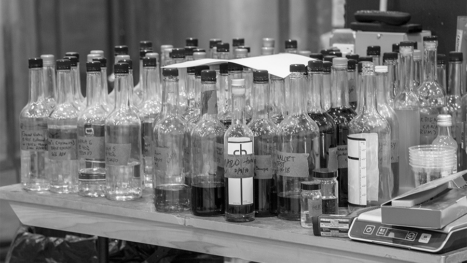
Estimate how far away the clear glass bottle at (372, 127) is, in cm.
268.9
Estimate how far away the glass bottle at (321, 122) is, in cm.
268.9
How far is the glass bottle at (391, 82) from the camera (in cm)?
285.2
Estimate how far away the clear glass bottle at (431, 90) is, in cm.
286.7
